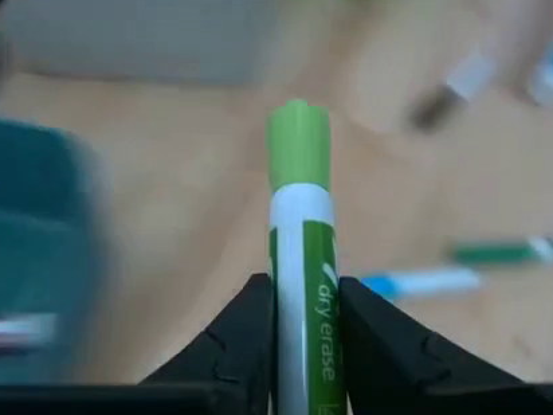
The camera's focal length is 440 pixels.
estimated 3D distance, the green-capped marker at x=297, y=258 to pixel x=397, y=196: 0.194 metres
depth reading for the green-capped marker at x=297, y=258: 0.094 metres
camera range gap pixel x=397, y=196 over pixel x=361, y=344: 0.195 metres
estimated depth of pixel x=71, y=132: 0.287 metres
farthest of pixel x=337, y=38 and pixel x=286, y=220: pixel x=337, y=38
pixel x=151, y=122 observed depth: 0.293 metres
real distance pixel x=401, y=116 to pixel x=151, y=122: 0.171 metres
